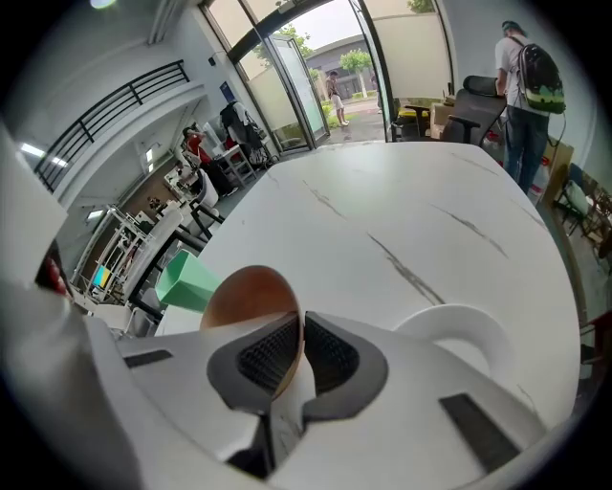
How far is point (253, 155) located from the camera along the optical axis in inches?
112.50

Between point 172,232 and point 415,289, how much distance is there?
991 mm

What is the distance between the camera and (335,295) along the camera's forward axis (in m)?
0.151

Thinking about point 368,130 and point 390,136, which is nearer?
point 390,136

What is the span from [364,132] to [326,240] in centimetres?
338.3

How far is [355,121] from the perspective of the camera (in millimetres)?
3024

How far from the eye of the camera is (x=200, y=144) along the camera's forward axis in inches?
81.72

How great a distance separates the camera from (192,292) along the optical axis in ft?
0.429

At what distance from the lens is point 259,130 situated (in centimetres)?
240.7

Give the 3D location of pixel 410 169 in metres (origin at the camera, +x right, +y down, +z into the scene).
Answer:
(0.215, -0.144, 0.235)

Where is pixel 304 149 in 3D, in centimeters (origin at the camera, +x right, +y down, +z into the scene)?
(1.5, -200.9, 286.9)

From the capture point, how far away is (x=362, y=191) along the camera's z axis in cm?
24.1

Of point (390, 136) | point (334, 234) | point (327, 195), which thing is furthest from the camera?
point (390, 136)

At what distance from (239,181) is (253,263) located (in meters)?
2.994

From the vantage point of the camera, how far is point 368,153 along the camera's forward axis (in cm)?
33.1

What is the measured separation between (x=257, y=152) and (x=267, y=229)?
3.325 meters

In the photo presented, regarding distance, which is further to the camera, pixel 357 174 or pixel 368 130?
pixel 368 130
